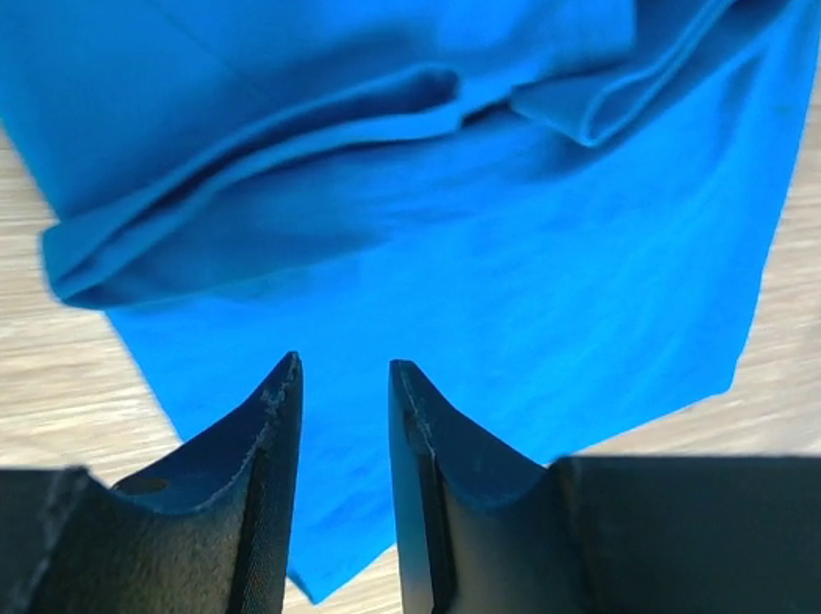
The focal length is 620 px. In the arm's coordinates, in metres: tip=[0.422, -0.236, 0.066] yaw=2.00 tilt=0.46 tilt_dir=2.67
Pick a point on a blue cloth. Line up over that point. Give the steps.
Blue cloth: pixel (483, 149)
Going straight down, the gripper lands at: (304, 290)
Gap right in the image ≈ 0.052 m
Gap up in the image ≈ 0.035 m
Image right, in the arm's axes = (cos(yaw), sin(yaw)) = (cos(2.00), sin(2.00)) = (-0.416, 0.909)
Image up, in the arm's axes = (-sin(yaw), cos(yaw)) = (-0.909, -0.416)
Move = gap right · image right + gap up · image up = 0.052 · (-0.416, 0.909) + 0.035 · (-0.909, -0.416) = (-0.053, 0.033) m
Goal = tip + move = (0.422, -0.236) + (-0.053, 0.033) = (0.369, -0.203) m
Distance to move = √((-0.053)² + 0.033²) = 0.062 m
Lined up to begin with (within 0.02 m)? 0.062 ≥ 0.02, so no
